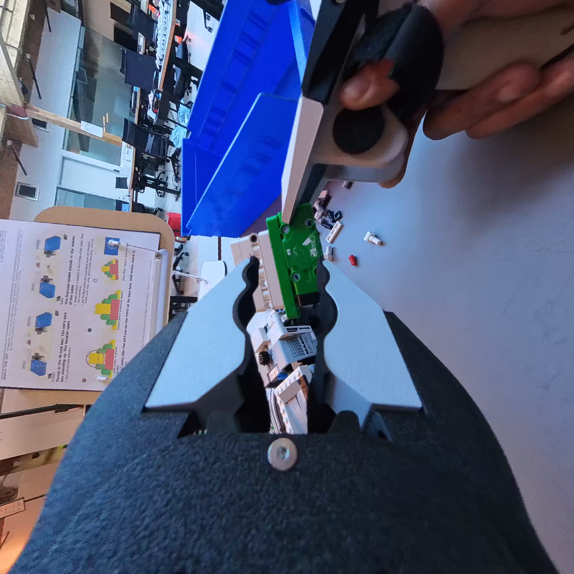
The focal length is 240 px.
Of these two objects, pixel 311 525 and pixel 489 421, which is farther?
pixel 489 421

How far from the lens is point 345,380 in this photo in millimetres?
69

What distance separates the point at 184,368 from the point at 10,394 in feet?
15.394

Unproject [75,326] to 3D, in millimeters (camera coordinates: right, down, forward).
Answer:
(-368, 69, 418)

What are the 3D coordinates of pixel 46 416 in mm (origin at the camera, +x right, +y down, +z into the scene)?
(-3976, 2145, 3976)

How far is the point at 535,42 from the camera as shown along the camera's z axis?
0.344ft

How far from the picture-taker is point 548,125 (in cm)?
13.5

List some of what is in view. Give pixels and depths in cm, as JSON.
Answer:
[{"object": "printed sheet", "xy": [77, 304], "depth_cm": 41.9}, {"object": "lego truck model", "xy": [294, 344], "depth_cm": 22.4}]

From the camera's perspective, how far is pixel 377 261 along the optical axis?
0.218m

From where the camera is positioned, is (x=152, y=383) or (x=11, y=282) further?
(x=11, y=282)

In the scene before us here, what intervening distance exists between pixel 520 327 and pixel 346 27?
0.587ft

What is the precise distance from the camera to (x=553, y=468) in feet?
0.412

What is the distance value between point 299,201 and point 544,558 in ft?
0.516

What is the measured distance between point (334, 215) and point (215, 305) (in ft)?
0.671

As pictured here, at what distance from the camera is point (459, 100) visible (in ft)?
0.427

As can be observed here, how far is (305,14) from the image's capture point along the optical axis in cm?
26.6

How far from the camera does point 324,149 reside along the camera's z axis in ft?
0.435

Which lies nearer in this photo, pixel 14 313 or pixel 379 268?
pixel 379 268
